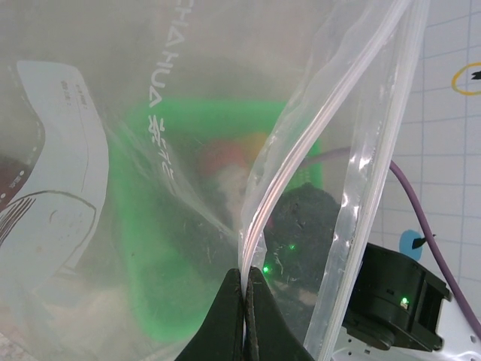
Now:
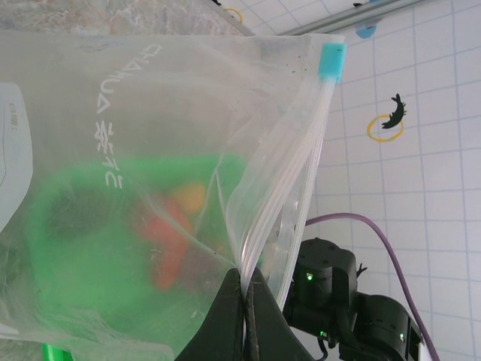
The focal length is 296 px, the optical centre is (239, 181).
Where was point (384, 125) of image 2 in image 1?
[474, 76]
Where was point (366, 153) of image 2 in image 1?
[448, 109]
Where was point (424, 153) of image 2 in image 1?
out of view
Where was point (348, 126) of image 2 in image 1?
[428, 78]
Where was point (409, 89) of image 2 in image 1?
out of view
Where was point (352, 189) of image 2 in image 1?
[427, 149]
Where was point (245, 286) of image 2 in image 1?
on the gripper
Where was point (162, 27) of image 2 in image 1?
out of view
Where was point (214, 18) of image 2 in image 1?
out of view
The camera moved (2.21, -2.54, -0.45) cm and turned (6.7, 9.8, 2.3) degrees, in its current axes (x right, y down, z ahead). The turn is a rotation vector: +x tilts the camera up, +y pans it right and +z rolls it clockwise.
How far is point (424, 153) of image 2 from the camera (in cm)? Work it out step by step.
Match in image 1: out of view, so can't triangulate
Depth: about 66.7 cm
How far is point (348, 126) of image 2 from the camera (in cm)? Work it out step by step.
Match in image 1: (428, 78)
Lens distortion: small
With the camera's turn undone = (428, 78) rotated by (-6.7, -9.8, -2.3) degrees = (356, 117)
Parallax in y = 117 - 126 = -9 px, too small to triangulate
Depth: about 75.8 cm
